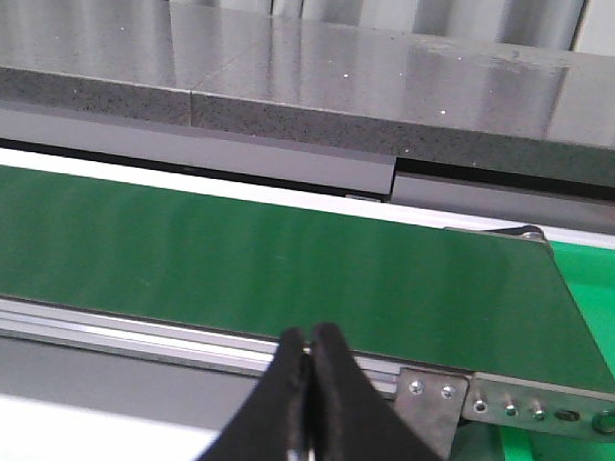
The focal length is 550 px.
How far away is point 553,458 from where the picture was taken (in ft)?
1.05

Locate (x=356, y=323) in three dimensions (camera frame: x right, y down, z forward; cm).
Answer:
(2.7, 5.1, 29.9)

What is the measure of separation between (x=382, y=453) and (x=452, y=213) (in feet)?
1.80

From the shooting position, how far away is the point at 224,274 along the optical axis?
32.8 centimetres

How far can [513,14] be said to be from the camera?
3.391 ft

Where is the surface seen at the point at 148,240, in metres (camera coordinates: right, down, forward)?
(-0.103, 0.006, 0.353)

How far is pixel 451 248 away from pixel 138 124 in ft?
1.23

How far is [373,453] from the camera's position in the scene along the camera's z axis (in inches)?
2.74

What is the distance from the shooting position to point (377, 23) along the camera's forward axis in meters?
1.09

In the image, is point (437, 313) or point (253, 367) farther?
point (437, 313)

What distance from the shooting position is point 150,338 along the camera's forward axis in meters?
0.29

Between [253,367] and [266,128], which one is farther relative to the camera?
[266,128]

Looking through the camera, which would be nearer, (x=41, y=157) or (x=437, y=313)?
(x=437, y=313)

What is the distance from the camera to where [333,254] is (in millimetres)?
359

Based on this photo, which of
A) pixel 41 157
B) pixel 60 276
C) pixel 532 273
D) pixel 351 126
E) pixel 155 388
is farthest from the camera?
pixel 41 157

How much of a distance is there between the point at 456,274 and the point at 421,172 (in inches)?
10.01

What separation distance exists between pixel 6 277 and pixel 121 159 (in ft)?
1.09

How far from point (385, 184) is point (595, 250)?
0.693 feet

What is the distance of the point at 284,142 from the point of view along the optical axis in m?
0.58

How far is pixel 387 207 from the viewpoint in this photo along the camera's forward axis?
590 millimetres

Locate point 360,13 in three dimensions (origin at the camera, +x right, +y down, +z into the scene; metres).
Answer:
(0.106, -0.436, 1.098)

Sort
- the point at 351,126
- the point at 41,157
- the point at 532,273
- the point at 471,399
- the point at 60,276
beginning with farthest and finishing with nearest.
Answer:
the point at 41,157 > the point at 351,126 > the point at 532,273 > the point at 60,276 > the point at 471,399

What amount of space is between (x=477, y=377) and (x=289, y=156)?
0.37 metres
